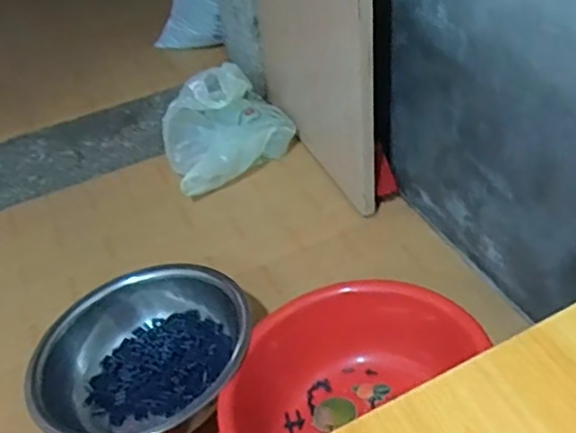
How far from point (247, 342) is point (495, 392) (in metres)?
0.533

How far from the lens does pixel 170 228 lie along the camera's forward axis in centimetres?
126.4

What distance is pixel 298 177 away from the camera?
4.378 feet

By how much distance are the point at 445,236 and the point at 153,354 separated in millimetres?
567

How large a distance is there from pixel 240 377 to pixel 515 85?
1.788 feet

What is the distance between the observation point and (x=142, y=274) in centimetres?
101.1

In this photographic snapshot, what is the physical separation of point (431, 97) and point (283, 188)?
395 mm

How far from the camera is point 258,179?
134.5 cm

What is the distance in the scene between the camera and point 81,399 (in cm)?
96.1

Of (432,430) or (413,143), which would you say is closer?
(432,430)

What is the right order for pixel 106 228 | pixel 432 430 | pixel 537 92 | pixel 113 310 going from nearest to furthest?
pixel 432 430, pixel 537 92, pixel 113 310, pixel 106 228

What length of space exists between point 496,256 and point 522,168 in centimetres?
19.8

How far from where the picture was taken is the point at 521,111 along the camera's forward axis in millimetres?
861

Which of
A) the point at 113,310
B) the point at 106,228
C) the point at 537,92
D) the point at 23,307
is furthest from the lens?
the point at 106,228

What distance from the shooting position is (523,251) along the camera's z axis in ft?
3.176

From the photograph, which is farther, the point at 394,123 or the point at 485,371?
the point at 394,123

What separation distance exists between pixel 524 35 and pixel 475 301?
1.459 ft

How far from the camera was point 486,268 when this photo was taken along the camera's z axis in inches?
42.08

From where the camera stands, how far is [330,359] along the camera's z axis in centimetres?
90.5

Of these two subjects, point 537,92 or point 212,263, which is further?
point 212,263

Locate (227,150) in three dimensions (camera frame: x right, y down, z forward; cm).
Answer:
(-12.5, -13.6, 128.0)

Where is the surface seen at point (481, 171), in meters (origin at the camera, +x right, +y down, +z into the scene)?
(0.313, -0.073, 1.008)

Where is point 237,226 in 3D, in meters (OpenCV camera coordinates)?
(-0.102, 0.020, 1.269)
